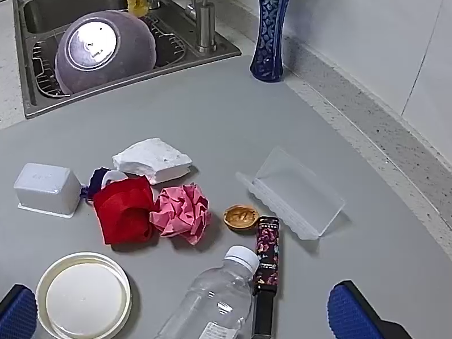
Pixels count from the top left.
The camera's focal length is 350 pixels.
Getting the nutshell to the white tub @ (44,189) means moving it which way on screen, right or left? Left
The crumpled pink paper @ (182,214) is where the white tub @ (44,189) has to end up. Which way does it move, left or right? Right
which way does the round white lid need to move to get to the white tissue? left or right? Right
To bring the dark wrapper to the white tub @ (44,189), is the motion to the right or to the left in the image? Left
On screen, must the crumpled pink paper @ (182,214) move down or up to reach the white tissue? Up
